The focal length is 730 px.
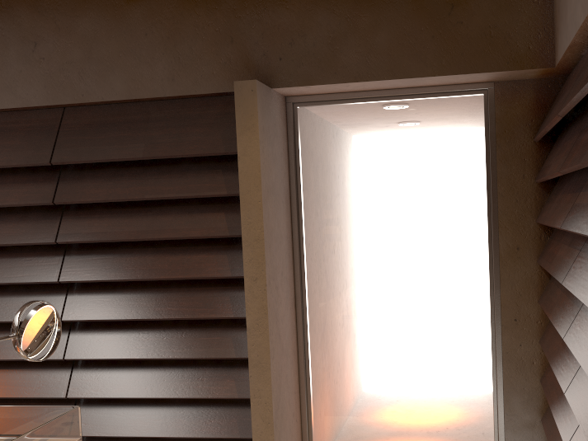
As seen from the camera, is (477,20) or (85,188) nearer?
(477,20)

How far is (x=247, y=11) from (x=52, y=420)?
2.01m

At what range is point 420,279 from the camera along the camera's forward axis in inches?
139

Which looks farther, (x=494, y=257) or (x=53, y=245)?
(x=53, y=245)

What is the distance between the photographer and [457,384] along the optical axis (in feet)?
11.5

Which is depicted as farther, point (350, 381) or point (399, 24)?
point (350, 381)

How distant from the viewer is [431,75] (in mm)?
3231

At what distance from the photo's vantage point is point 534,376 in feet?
11.1

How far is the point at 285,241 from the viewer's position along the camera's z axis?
3.53m

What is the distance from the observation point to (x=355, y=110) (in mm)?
3598

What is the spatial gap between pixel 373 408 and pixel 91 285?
1.52 metres

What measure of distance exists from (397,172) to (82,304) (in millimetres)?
1657

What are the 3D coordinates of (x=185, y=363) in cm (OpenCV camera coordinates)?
(-52, 69, 354)

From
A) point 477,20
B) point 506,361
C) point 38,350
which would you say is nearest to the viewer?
point 38,350

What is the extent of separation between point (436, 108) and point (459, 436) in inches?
63.2

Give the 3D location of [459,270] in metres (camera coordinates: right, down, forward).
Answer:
(0.80, 0.24, 3.49)

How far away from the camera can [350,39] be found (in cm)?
331

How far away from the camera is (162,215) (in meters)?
3.53

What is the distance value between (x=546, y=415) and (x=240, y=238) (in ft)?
5.46

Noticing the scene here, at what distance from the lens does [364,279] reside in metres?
3.60

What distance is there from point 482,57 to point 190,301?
1731 mm

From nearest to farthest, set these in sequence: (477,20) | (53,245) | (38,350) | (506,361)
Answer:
(38,350) → (477,20) → (506,361) → (53,245)

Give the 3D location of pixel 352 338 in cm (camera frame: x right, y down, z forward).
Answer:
(29, 59, 362)
